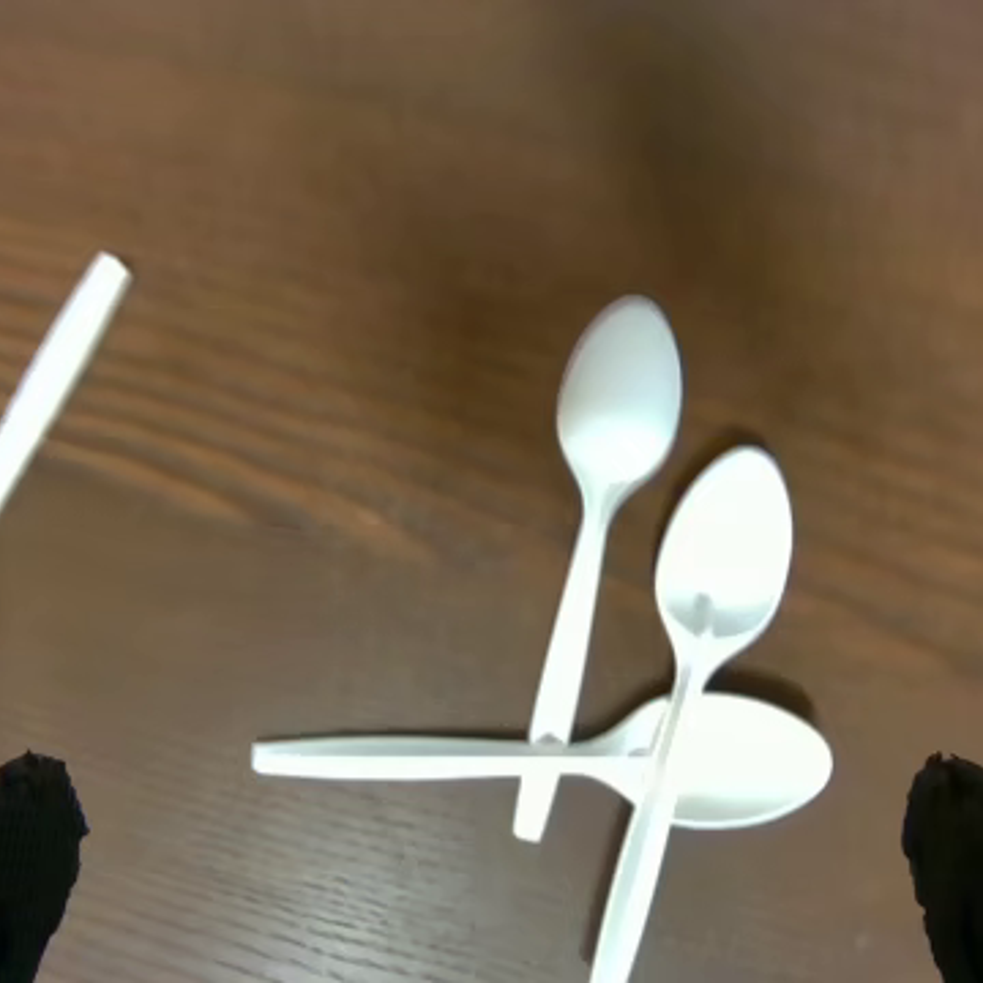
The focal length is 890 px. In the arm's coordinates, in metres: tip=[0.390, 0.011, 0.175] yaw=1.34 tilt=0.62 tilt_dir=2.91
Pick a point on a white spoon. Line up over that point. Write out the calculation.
White spoon: pixel (727, 542)
Going straight down, the gripper lands at: (475, 699)
Gap right in the picture ≈ 0.076 m
Gap up in the picture ≈ 0.049 m
Picture right, in the arm's axes = (cos(yaw), sin(yaw)) = (cos(1.34), sin(1.34)) = (0.229, 0.973)
Picture up, in the arm's axes = (-sin(yaw), cos(yaw)) = (-0.973, 0.229)
Move = gap right × picture right + gap up × picture up = 0.076 × (0.229, 0.973) + 0.049 × (-0.973, 0.229) = (-0.030, 0.085) m
Target = tip + move = (0.390, 0.011) + (-0.030, 0.085) = (0.360, 0.096) m
Length of the move = √((-0.030)² + 0.085²) = 0.090 m
Lined up to begin with (within 0.02 m)? 0.090 ≥ 0.02, so no
